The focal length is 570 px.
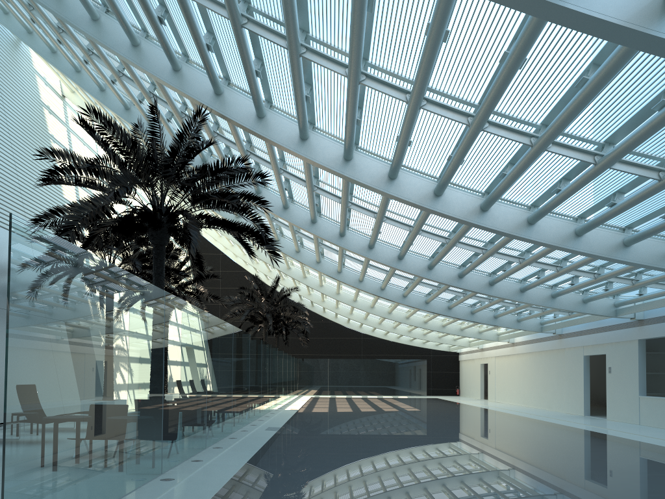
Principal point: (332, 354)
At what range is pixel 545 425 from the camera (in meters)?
17.5

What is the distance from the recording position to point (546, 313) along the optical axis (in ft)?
66.2

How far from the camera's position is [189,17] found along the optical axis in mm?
8769

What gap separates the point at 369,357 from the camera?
41.9m

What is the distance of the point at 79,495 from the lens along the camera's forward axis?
547 cm

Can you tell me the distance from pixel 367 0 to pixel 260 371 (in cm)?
1394

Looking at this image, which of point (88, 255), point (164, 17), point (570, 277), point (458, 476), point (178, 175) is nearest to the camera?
point (88, 255)

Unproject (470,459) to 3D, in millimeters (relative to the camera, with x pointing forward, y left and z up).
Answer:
(10199, -2486, -1875)

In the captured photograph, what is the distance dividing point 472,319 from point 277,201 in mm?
10056

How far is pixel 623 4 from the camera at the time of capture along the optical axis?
496 cm

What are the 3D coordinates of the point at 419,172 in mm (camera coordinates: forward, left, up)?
(11266, -1725, 3628)

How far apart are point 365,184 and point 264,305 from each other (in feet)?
103

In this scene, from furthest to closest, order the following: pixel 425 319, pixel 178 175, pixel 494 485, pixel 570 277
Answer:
pixel 425 319, pixel 570 277, pixel 178 175, pixel 494 485

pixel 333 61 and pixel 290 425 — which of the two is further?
pixel 290 425

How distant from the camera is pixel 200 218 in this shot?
1176 centimetres

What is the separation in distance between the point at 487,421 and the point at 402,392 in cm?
2166

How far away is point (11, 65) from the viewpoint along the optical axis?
1939 centimetres

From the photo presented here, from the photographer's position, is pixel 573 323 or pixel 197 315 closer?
pixel 197 315

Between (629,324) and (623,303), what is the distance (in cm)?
166

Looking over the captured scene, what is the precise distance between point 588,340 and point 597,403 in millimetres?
10005

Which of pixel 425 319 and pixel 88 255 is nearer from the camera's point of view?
pixel 88 255

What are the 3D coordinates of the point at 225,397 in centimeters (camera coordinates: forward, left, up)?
(1295, 244, -97)

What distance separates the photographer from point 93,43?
13.0 meters
